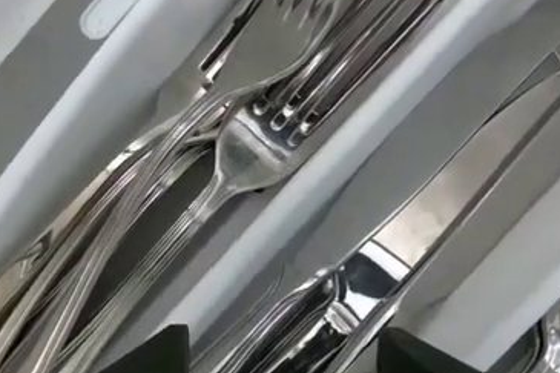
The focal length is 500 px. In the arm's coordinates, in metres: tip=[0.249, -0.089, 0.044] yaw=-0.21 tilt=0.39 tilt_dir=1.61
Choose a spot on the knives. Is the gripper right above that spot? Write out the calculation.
Knives: at (390, 270)
Spot straight below the gripper: (286, 323)
Offset right in the image: about 0.030 m
Offset up in the image: about 0.016 m
Image right, in the arm's axes = (cos(yaw), sin(yaw)) = (cos(-0.21), sin(-0.21)) = (0.978, -0.208)
Image up, in the arm's axes = (-sin(yaw), cos(yaw)) = (0.208, 0.978)
Move = offset right * image right + offset up * image up = 0.030 * (0.978, -0.208) + 0.016 * (0.208, 0.978) = (0.033, 0.009) m
Goal = tip + move = (0.249, -0.089) + (0.033, 0.009) = (0.282, -0.080) m
Distance to move = sqrt(0.033^2 + 0.009^2) = 0.034 m
Lined up (within 0.02 m)? 0.034 >= 0.02, so no
